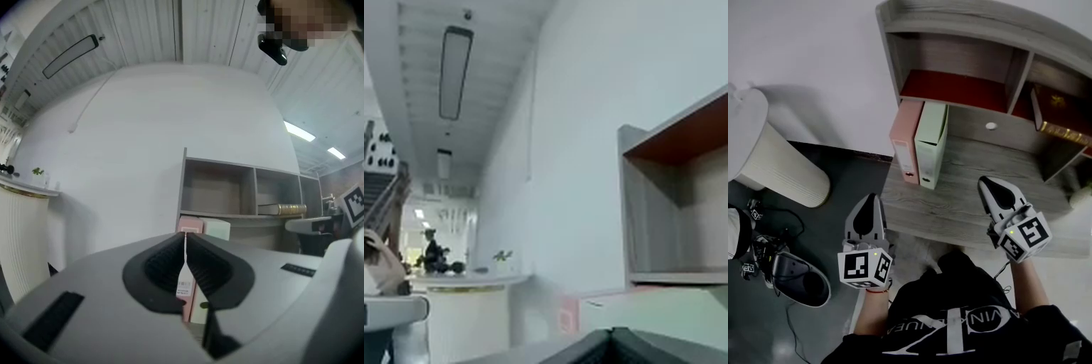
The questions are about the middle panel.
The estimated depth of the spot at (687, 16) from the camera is 50 centimeters.
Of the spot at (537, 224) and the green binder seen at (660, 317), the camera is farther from the spot at (537, 224).
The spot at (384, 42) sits 196 centimeters from the camera.
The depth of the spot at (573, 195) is 94 centimeters.
